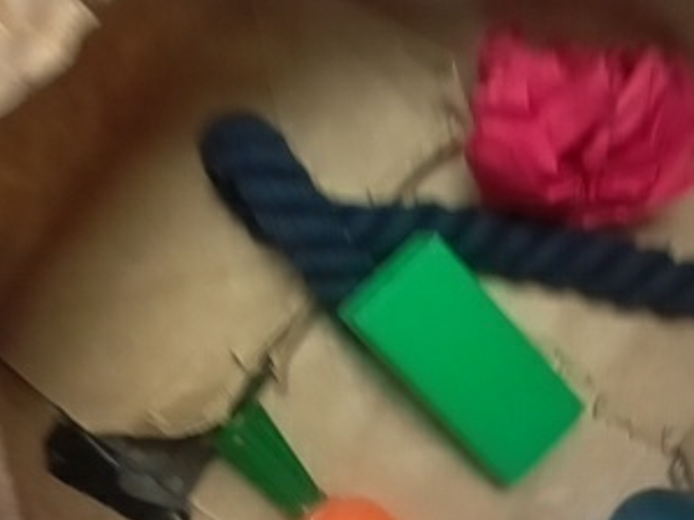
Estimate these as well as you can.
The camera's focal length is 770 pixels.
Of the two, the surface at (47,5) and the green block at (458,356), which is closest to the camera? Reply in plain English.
Between the green block at (458,356) and the surface at (47,5), the nearer to the camera turns out to be the surface at (47,5).
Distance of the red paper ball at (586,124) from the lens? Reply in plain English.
The red paper ball at (586,124) is at a depth of 18.4 centimeters.
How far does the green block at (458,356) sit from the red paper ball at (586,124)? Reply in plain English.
A string stretched from the red paper ball at (586,124) to the green block at (458,356) would measure 6.1 centimeters.
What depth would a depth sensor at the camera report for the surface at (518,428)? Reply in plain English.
The surface at (518,428) lies at roughly 19.0 centimeters from the camera.
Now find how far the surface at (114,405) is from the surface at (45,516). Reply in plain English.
The straight-line distance between the surface at (45,516) and the surface at (114,405) is 3.8 centimeters.
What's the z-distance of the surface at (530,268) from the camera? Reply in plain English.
From the viewpoint of this photo, the surface at (530,268) is 20.5 centimeters away.
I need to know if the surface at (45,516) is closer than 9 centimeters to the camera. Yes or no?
no
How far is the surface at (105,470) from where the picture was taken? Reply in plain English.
The camera sees the surface at (105,470) at a depth of 20.2 centimeters.
